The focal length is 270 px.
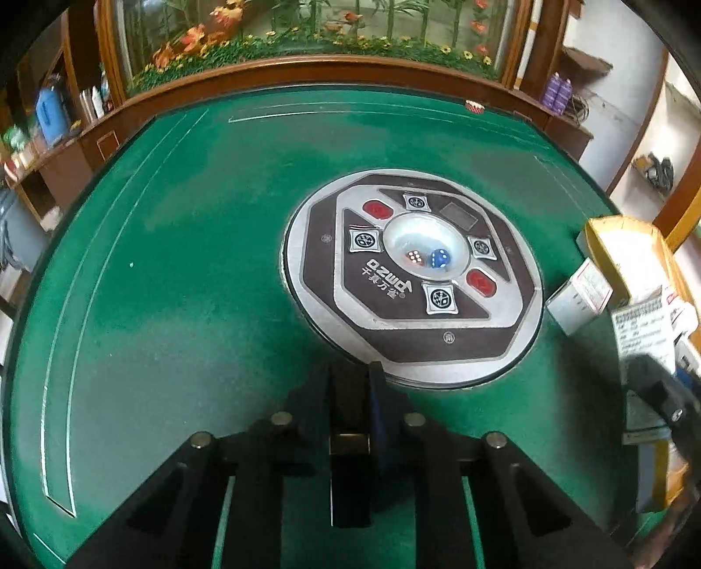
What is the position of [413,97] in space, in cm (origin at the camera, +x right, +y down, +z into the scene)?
(12.0, -36.3, 38.6)

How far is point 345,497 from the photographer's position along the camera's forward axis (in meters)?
0.090

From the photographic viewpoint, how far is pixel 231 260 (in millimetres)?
165

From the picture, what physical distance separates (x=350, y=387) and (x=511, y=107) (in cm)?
147.9

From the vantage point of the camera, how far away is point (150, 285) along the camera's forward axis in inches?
5.93

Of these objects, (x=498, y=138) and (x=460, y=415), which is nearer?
(x=460, y=415)

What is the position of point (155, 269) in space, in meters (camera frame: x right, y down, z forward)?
(-0.138, -0.019, 0.158)

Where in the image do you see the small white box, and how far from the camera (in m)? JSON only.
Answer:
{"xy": [578, 298], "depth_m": 0.127}

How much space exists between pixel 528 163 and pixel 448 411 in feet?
1.196

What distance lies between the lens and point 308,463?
6.6 centimetres

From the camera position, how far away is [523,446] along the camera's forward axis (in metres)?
0.109

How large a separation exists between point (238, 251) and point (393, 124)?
0.268m

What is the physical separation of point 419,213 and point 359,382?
0.141 metres

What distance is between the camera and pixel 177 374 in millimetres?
122

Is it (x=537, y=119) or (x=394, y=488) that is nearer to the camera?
(x=394, y=488)

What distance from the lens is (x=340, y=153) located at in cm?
24.2

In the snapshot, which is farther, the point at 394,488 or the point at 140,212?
the point at 140,212

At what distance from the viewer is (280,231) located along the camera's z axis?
0.180m
